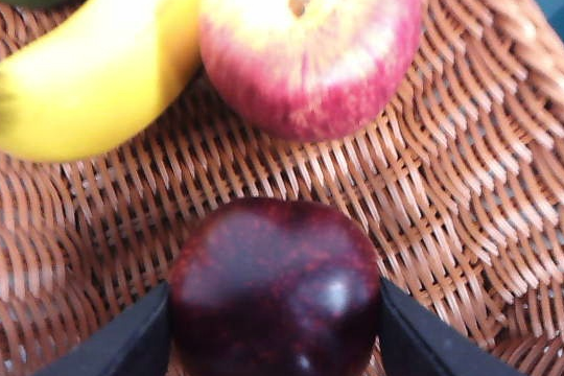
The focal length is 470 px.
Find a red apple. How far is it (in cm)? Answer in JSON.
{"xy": [310, 28], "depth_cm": 13.0}
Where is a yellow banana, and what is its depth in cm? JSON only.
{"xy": [92, 86], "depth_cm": 13.4}
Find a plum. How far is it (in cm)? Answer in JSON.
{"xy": [278, 306], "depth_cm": 10.1}
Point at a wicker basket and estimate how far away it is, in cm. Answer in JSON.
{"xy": [498, 169], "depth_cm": 15.6}
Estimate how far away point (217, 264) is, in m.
0.11
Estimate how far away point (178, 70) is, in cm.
15.9
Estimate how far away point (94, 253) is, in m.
0.17
